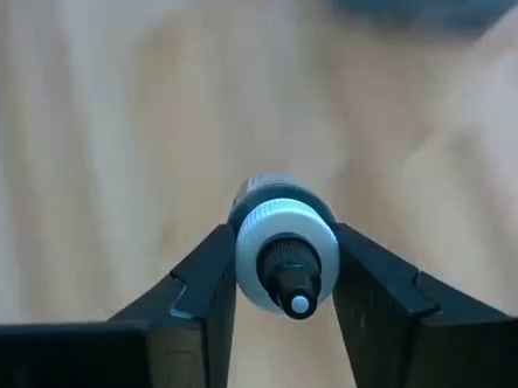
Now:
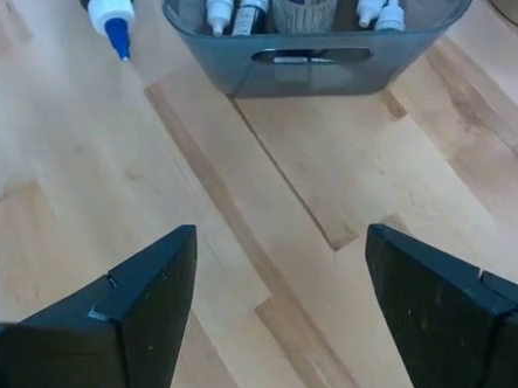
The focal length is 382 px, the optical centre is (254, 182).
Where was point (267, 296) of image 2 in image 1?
[343, 167]
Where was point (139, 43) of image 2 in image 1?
out of view
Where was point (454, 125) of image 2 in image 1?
out of view
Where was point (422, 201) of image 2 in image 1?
[496, 129]
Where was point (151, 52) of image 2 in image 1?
out of view
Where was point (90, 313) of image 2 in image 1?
on the gripper
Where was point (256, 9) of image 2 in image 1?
out of view
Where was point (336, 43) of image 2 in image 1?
out of view
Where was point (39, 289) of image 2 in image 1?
[160, 115]
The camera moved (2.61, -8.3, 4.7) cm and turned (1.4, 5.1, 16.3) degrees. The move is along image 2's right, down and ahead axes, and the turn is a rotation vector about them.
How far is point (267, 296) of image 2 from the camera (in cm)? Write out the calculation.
In image 1: (343, 167)
Lens distortion: small
Without the rotation = (343, 167) rotated by (-1.4, -5.1, -16.3) degrees = (302, 157)
Parallax in y = 157 - 296 = -139 px
Pixels from centre = 157 - 182 = -25 px
Depth = (focal length * move down - pixels from centre * move ahead) / parallax = (382 * (-8.3) - (-25) * 4.7) / (-139) = (-3170.6 - (-117.5)) / (-139) = -3053.1 / (-139) = 22.0 cm
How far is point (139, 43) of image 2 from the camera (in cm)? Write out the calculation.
In image 1: out of view, so can't triangulate
Depth ≈ 25.8 cm
